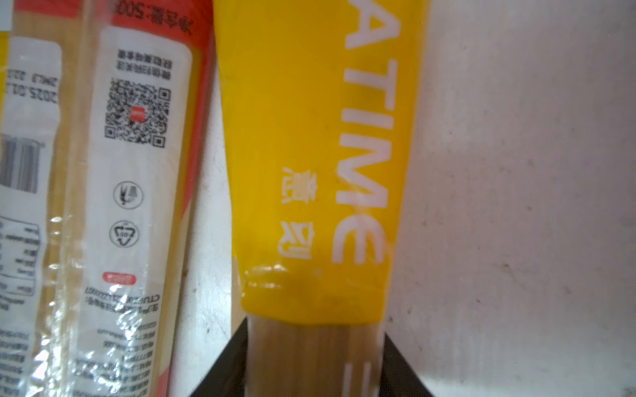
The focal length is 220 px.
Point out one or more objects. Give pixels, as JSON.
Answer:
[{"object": "yellow-ended bag", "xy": [310, 137]}]

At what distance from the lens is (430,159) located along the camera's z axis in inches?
3.66

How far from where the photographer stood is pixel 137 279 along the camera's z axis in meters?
0.094

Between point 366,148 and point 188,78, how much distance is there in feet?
0.262

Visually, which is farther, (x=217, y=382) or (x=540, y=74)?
(x=540, y=74)

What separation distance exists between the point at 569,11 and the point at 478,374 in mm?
137

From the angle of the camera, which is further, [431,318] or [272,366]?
[431,318]

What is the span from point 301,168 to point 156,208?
0.069 meters

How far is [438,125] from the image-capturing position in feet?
0.300

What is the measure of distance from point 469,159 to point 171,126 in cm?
12.3

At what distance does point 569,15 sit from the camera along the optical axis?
81mm

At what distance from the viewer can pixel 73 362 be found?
9.6 cm

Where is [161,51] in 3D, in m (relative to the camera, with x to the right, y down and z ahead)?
(-0.057, -0.055, 0.089)

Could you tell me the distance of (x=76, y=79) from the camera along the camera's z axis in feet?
0.289

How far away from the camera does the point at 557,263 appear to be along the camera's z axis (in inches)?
3.45

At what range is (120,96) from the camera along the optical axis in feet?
0.291

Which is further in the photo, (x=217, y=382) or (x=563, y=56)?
(x=563, y=56)

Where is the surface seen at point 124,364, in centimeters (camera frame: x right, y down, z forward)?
(-7.8, 6.8, 9.6)
